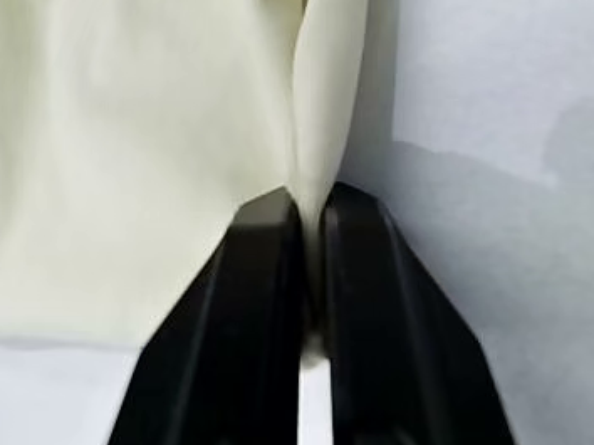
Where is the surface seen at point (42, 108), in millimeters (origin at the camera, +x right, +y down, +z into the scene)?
(-74, -34, 156)

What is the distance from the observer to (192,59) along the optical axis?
11.3 cm

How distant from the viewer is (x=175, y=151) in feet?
0.374

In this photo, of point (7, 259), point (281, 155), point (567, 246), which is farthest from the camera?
point (7, 259)

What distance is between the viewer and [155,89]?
0.120 meters

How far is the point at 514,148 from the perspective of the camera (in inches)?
3.02

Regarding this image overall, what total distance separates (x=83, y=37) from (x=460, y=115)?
4.32 inches

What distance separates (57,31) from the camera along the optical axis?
153mm

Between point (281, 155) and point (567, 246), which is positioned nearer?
point (567, 246)

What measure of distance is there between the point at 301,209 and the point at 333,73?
0.082 feet

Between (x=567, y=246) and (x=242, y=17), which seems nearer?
(x=567, y=246)

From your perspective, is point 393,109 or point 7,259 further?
point 7,259

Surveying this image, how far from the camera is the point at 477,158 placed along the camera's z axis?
3.17 inches

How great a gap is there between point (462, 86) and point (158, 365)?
62 mm

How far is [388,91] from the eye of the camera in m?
0.089

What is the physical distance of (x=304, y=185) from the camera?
0.280ft

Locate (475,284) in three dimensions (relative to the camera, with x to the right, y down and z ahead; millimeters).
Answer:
(29, 10, 81)

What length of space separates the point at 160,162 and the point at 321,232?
0.169 ft

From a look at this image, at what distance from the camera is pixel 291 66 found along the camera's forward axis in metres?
0.098

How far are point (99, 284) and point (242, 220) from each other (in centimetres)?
6.6

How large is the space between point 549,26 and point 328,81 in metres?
0.037

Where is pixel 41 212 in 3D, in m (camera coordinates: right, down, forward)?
(-0.072, -0.003, 0.152)

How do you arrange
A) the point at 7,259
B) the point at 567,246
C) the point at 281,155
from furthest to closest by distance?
the point at 7,259 → the point at 281,155 → the point at 567,246
